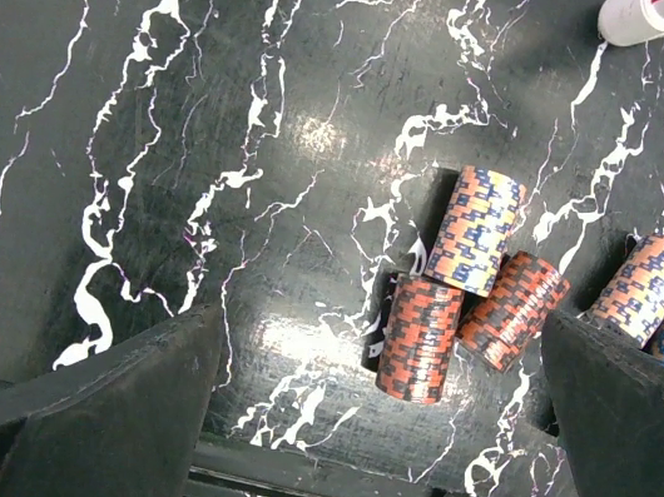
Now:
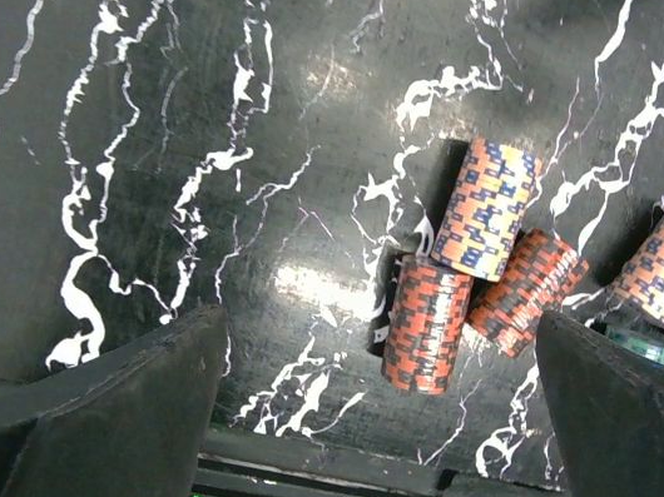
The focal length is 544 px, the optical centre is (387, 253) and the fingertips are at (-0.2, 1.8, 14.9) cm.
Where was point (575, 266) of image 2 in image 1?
[558, 283]
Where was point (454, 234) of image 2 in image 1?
[446, 252]
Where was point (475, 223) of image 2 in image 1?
[466, 241]
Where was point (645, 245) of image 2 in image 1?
[620, 271]
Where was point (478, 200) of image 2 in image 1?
[469, 220]
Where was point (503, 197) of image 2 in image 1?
[491, 217]
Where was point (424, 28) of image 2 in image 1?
[420, 69]
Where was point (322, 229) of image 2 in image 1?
[323, 247]
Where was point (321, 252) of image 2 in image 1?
[321, 268]
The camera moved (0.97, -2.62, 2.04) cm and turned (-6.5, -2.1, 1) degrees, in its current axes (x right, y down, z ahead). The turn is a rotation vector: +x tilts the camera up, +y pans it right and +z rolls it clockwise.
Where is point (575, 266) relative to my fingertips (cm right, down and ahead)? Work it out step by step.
In image 1: (558, 283)
Lens distortion: small
Without the rotation = (558, 283) rotated by (6.5, 2.1, -1) degrees = (580, 218)
Disparity in y = 218 - 266 = -48 px
Pixels from centre = 218 - 253 = -35 px
Depth = (focal length · move down - pixels from centre · move ahead) / disparity = (544 · (-2.62) - (-35) · 2.04) / (-48) = (-1425.28 - (-71.4)) / (-48) = -1353.88 / (-48) = 28.2 cm
Right of the camera = (x - centre x) · depth / focal length = (575 - 387) · 28.2 / 544 = 9.7 cm
Down from the camera = (y - centre y) · depth / focal length = (266 - 253) · 28.2 / 544 = 0.7 cm
From the fingertips = (right, down, depth) - fingertips = (9.7, 0.7, 28.2) - (-0.2, 1.8, 14.9) = (9.9, -1.1, 13.3) cm
If I closed now, would that point be between the fingertips? no
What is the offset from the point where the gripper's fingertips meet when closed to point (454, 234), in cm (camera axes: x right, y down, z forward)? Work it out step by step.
In image 1: (446, 252)
Lens distortion: small
Without the rotation = (446, 252) rotated by (6.5, 2.1, -1) degrees = (466, 189)
Disparity in y = 189 - 234 = -45 px
Pixels from centre = 189 - 253 = -64 px
Depth = (focal length · move down - pixels from centre · move ahead) / disparity = (544 · (-2.62) - (-64) · 2.04) / (-45) = (-1425.28 - (-130.56)) / (-45) = -1294.72 / (-45) = 28.8 cm
Right of the camera = (x - centre x) · depth / focal length = (454 - 387) · 28.8 / 544 = 3.5 cm
Down from the camera = (y - centre y) · depth / focal length = (234 - 253) · 28.8 / 544 = -1.0 cm
From the fingertips = (right, down, depth) - fingertips = (3.5, -1.0, 28.8) - (-0.2, 1.8, 14.9) = (3.7, -2.8, 13.9) cm
If I closed now, would that point be between the fingertips? no
